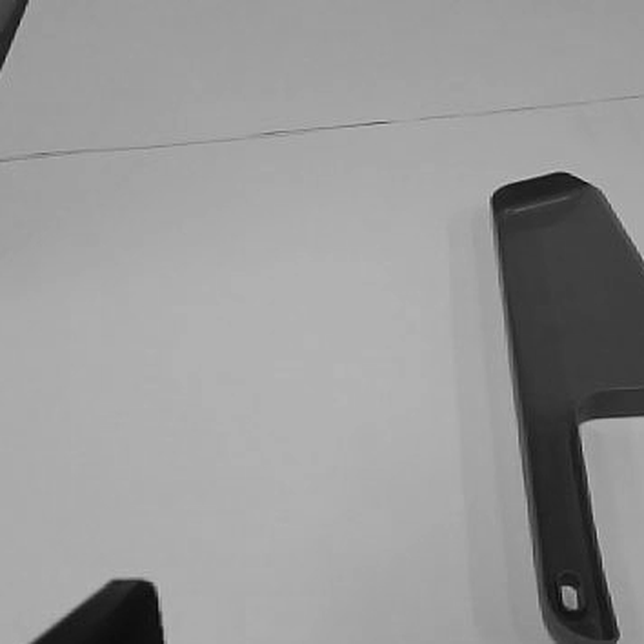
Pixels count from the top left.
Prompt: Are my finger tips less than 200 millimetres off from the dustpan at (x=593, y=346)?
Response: no

